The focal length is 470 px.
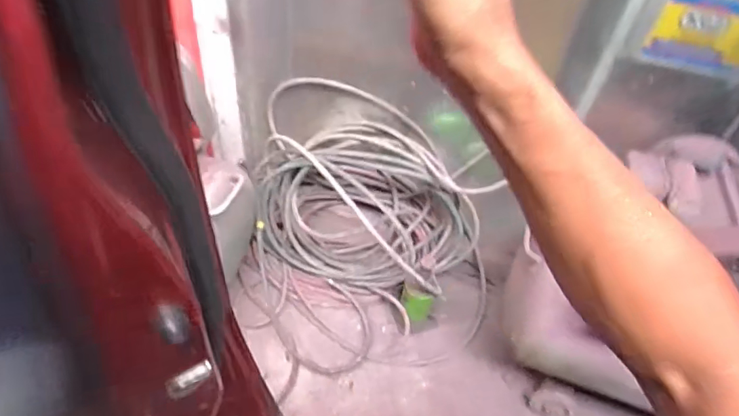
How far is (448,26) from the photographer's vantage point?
0.227 meters

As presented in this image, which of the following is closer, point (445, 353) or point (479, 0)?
point (479, 0)

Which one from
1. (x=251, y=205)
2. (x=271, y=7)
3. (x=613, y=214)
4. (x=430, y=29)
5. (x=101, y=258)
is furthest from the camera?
(x=251, y=205)

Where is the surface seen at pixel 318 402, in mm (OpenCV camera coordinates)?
(-118, 449, 1076)

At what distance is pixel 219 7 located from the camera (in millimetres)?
1008

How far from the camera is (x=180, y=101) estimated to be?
0.324 meters

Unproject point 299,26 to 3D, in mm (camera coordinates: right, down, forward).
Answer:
(-167, -430, 1115)

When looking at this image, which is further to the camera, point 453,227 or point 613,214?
point 453,227

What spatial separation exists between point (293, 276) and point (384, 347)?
30.2 cm

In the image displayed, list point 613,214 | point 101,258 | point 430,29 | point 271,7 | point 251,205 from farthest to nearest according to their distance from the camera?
point 251,205, point 271,7, point 613,214, point 430,29, point 101,258

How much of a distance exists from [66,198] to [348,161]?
0.946 meters

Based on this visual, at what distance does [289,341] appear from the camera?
118.6cm

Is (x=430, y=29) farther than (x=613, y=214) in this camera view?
No

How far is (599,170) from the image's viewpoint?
10.40 inches

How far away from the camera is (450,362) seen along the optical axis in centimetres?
116.1

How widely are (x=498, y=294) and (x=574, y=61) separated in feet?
1.948

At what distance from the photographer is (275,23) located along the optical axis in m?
1.102

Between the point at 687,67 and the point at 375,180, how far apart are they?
2.173ft

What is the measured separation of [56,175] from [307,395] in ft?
3.324

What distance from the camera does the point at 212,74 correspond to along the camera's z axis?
1.132 meters

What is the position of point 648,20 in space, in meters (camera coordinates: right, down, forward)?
(0.510, -0.342, 0.858)

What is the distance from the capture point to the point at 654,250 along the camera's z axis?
0.275 m

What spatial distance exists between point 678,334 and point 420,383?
35.14 inches
